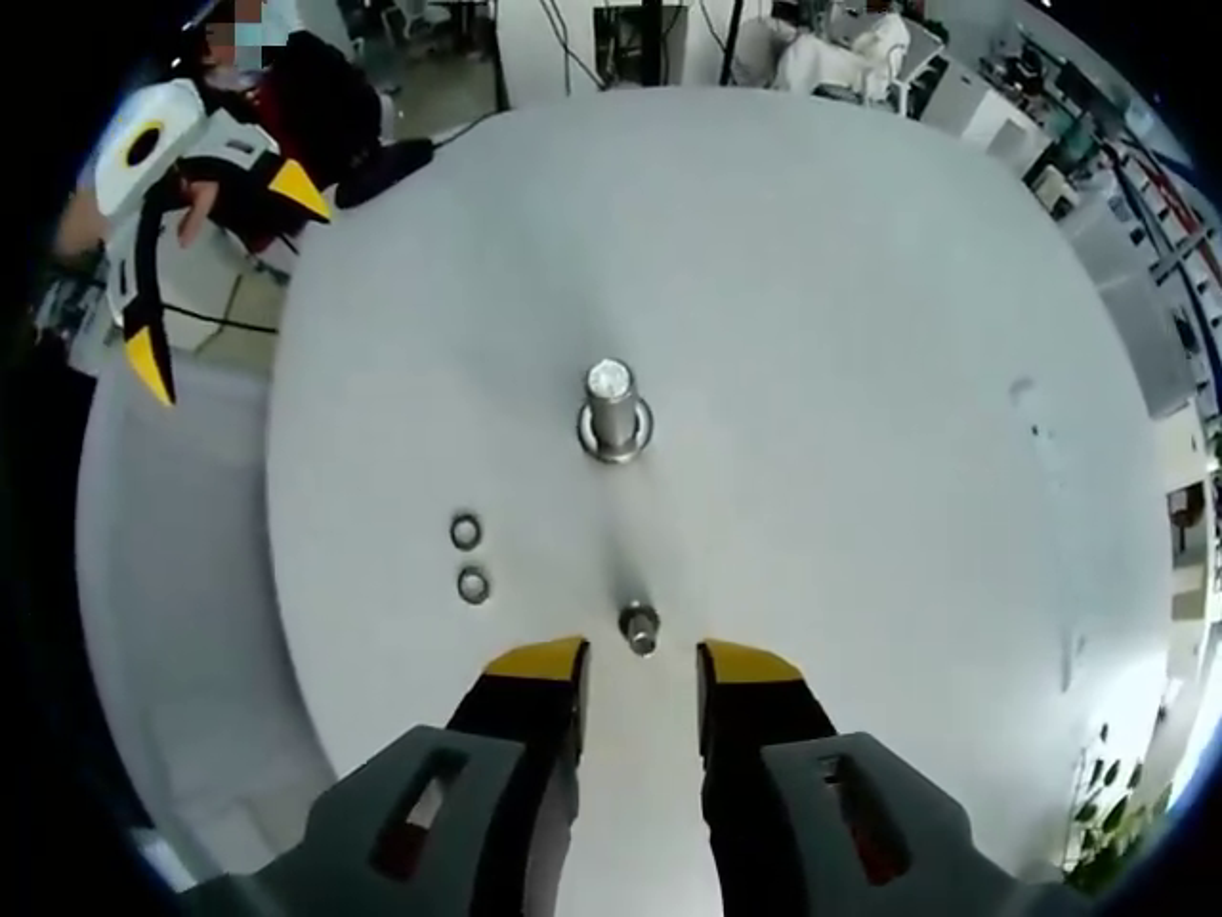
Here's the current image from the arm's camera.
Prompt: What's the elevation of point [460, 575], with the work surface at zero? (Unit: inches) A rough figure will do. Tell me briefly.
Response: Measured up from the work surface, point [460, 575] is at 0in.

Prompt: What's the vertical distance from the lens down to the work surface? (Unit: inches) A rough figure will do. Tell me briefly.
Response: The lens's height over the work surface is 8in.

